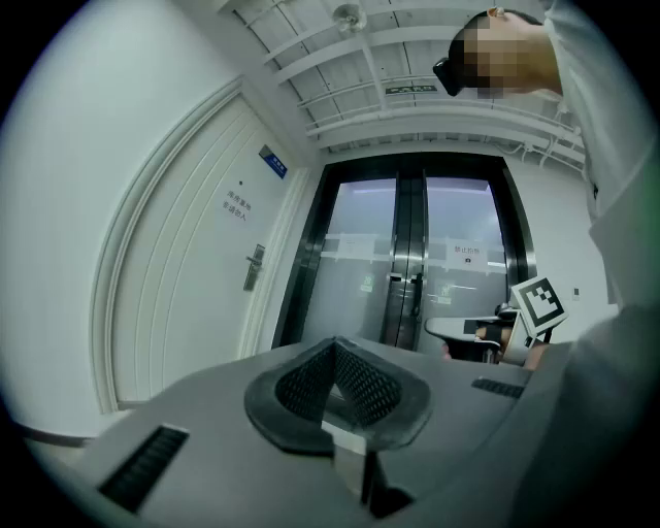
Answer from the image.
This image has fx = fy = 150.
Q1. Tell me the distance from the camera to the lock plate at (254, 268). Measure in centimeters. Round it. Answer in JSON.
A1. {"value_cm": 106}

Q2. camera to the surface at (468, 251) distance pls
Measure in centimeters. Round it. Answer in JSON.
A2. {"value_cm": 90}

Q3. which of the surface at (253, 310) and the surface at (360, 166) does the camera see from farther away
Answer in JSON.
A3. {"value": "surface at (360, 166)"}

Q4. Does the surface at (434, 279) lie farther from the camera than the surface at (324, 307)? Answer in JSON.
A4. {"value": false}

Q5. which is nearer, the surface at (281, 222) or the surface at (347, 210)
Answer in JSON.
A5. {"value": "surface at (281, 222)"}

